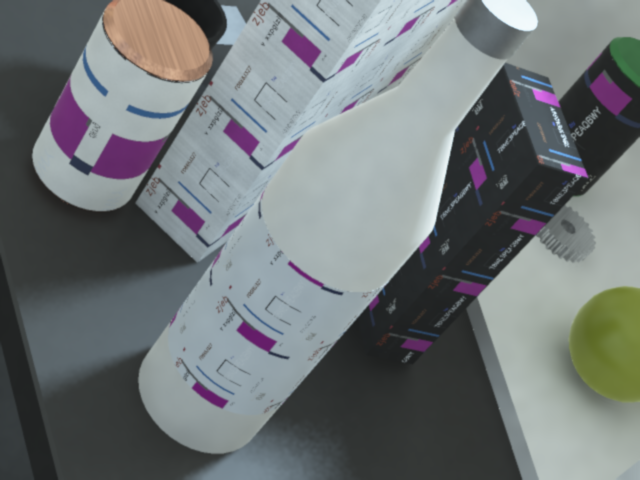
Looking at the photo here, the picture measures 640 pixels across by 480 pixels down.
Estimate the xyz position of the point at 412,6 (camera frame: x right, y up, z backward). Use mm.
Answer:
(52, 132, -718)

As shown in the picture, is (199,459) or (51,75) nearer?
(199,459)

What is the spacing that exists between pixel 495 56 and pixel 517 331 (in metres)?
0.379

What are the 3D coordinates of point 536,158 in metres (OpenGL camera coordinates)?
(0.118, 0.044, -0.692)

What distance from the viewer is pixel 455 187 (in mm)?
755

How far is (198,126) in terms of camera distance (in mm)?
737

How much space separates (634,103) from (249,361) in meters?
0.445

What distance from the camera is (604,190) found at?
105.9 centimetres

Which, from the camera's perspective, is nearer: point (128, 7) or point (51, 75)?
point (128, 7)

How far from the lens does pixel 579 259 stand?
3.175ft

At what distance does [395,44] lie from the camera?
2.499 ft

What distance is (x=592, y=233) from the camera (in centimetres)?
100.6

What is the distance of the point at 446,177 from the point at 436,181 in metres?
0.191

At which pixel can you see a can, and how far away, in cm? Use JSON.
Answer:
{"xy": [605, 108], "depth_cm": 96.0}

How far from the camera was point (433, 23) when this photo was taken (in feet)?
2.656

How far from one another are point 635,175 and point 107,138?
55.1 cm

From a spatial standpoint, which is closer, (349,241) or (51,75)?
(349,241)

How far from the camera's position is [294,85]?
692 millimetres
